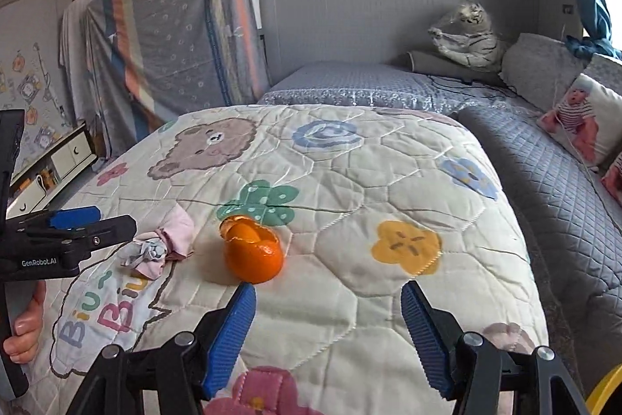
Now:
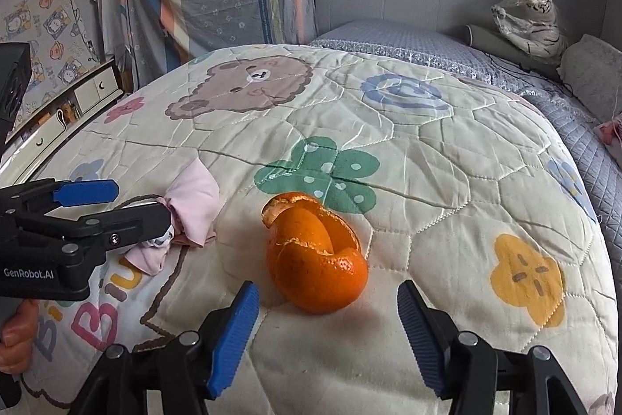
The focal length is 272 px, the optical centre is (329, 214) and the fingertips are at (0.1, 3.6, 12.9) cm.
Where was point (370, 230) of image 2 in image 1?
[290, 234]
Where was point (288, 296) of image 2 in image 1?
[238, 275]
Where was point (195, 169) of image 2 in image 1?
[176, 210]
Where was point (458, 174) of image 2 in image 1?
[355, 188]
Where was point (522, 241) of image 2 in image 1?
[403, 223]
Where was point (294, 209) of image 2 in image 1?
[238, 225]
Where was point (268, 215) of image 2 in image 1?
[223, 231]
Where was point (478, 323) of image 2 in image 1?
[360, 277]
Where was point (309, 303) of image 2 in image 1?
[249, 276]
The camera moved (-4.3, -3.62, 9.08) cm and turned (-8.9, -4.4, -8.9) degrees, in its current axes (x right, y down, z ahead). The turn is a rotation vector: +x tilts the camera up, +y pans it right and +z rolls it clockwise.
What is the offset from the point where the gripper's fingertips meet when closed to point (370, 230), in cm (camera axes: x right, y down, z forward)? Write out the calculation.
Match in image 1: (290, 234)
Lens distortion: small
Without the rotation = (290, 234) rotated by (8.9, 4.4, 8.9) degrees = (312, 187)
Disparity in x = 312 − 370 = -58 px
Pixels from centre = 312 − 329 = -17 px
Depth = (focal length × move right − pixels from centre × move ahead) ÷ disparity = (272 × (-4.3) − (-17) × 9.08) ÷ (-58) = (-1169.6 − (-154.36)) ÷ (-58) = -1015.24 ÷ (-58) = 17.5 cm
Right of the camera = (x − centre x) × depth ÷ focal length = (370 − 329) × 17.5 ÷ 272 = 2.6 cm
Down from the camera = (y − centre y) × depth ÷ focal length = (230 − 214) × 17.5 ÷ 272 = 1.0 cm
From the fingertips = (right, down, depth) − fingertips = (2.6, 1.0, 17.5) − (0.1, 3.6, 12.9) = (2.5, -2.6, 4.6) cm
Would closing now pinch that exact spot? no
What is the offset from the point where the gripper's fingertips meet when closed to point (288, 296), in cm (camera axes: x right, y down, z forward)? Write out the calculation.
Match in image 1: (238, 275)
Lens distortion: small
Without the rotation = (238, 275) rotated by (8.9, 4.4, 8.9) degrees = (257, 219)
Disparity in y = 219 − 296 = -77 px
Pixels from centre = 219 − 214 = 5 px
Depth = (focal length × move down − pixels from centre × move ahead) ÷ disparity = (272 × (-3.62) − 5 × 9.08) ÷ (-77) = (-984.64 − 45.4) ÷ (-77) = -1030.04 ÷ (-77) = 13.4 cm
Right of the camera ≈ -2.1 cm
Down from the camera ≈ 4.2 cm
From the fingertips = (right, down, depth) − fingertips = (-2.1, 4.2, 13.4) − (0.1, 3.6, 12.9) = (-2.2, 0.6, 0.5) cm
Would closing now pinch that exact spot? maybe
